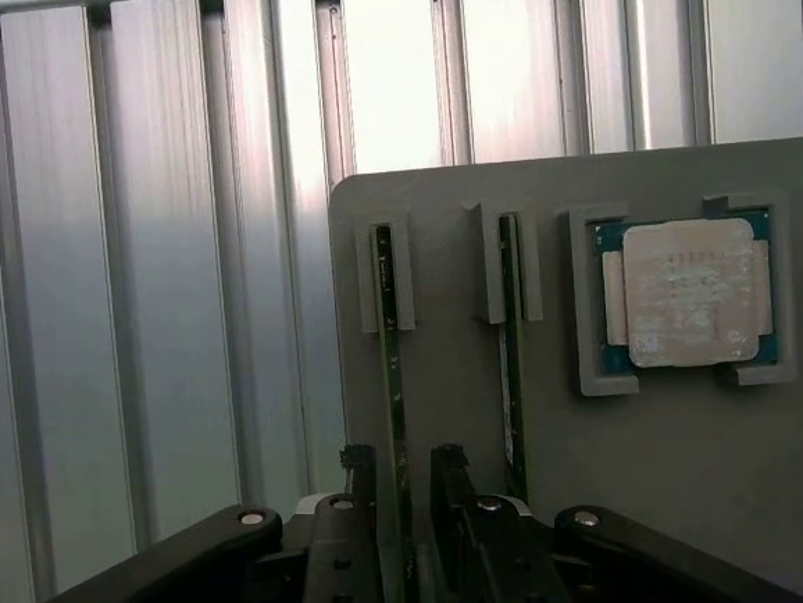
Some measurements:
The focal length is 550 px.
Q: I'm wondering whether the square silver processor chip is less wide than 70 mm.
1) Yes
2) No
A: 1) Yes
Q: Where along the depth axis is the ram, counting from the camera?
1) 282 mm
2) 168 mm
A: 2) 168 mm
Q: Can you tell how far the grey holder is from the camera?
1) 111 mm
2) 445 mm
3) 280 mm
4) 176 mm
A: 4) 176 mm
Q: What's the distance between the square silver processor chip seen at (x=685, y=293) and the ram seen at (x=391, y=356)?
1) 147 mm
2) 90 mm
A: 2) 90 mm
